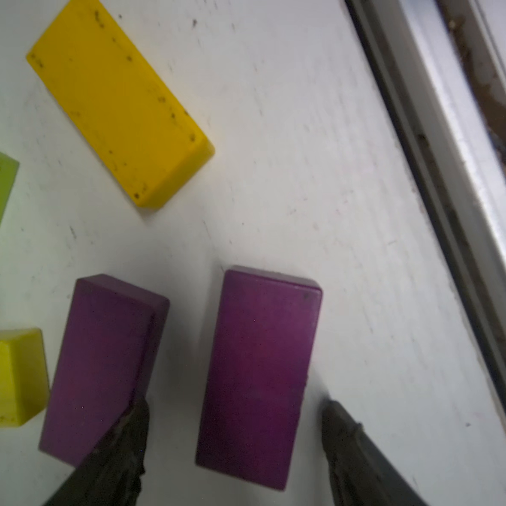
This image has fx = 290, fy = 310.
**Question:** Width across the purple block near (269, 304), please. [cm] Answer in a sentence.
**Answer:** The real-world width of the purple block near (269, 304) is close to 2.9cm.

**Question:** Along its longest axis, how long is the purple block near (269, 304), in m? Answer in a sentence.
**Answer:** The overall length of the purple block near (269, 304) works out to 0.062m.

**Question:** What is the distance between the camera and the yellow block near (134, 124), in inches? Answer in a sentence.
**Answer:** Seen from the camera, the yellow block near (134, 124) lies at a depth of 3.4in.

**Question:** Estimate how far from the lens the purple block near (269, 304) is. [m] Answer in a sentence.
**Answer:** Along the camera's viewing axis, the purple block near (269, 304) is 0.086m out.

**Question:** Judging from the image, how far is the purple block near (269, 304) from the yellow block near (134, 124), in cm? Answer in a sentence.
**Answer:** The actual distance between the purple block near (269, 304) and the yellow block near (134, 124) is close to 6.4cm.

